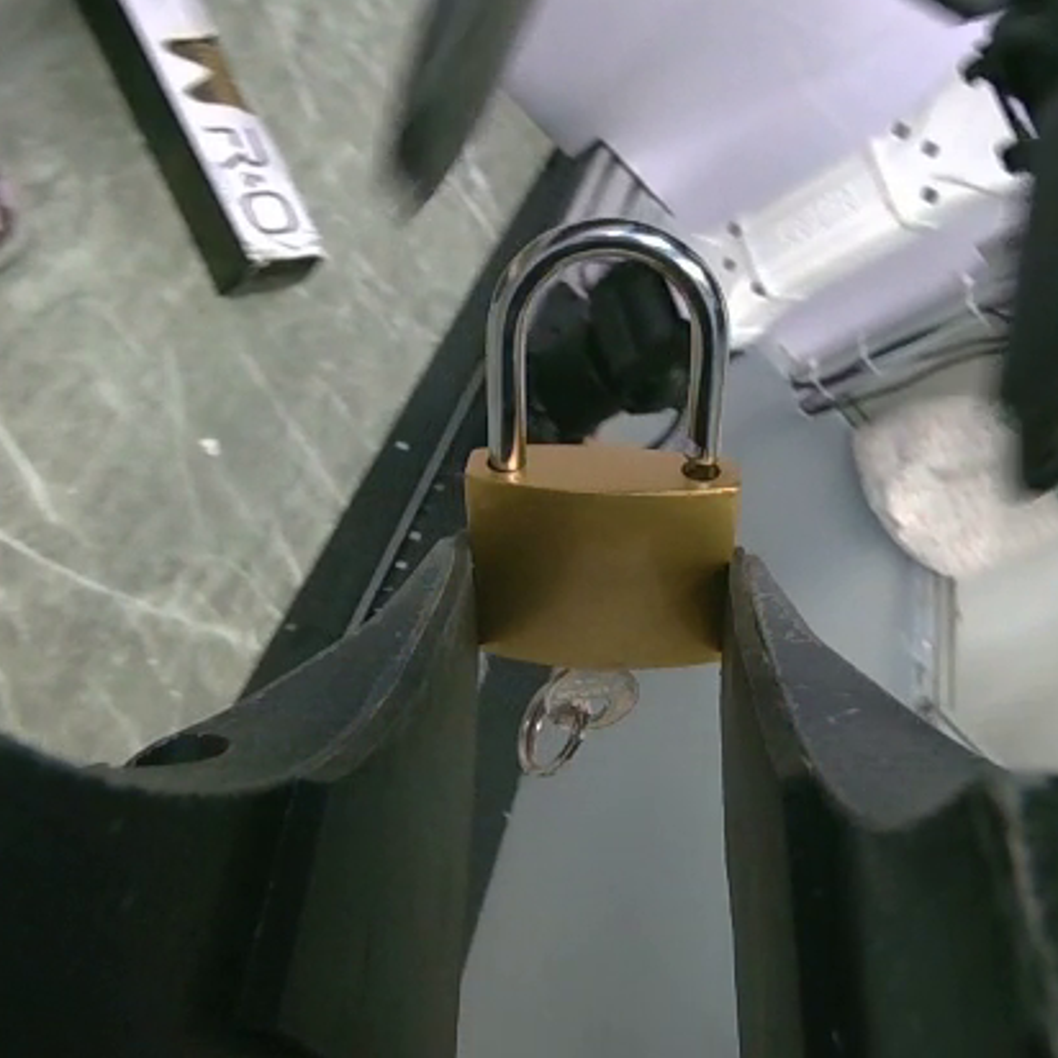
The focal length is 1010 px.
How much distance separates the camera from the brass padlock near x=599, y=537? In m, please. 0.135 m
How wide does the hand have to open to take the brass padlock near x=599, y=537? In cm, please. 3.0 cm
